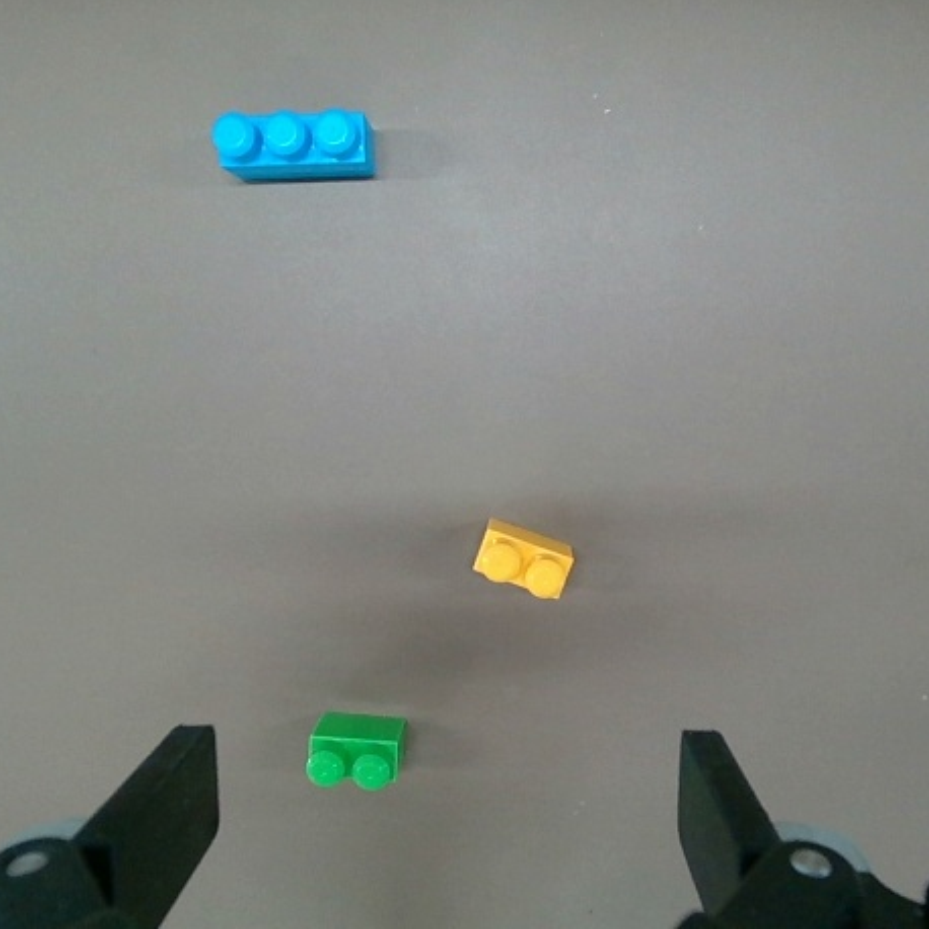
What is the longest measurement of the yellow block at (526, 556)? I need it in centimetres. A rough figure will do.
6
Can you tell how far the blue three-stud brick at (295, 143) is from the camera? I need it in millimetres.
483
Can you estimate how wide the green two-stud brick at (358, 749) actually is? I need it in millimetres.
65
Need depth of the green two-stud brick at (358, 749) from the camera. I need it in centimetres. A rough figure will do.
55
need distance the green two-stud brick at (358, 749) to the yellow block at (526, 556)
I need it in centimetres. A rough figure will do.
18
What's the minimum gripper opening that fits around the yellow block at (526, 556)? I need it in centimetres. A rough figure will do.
4
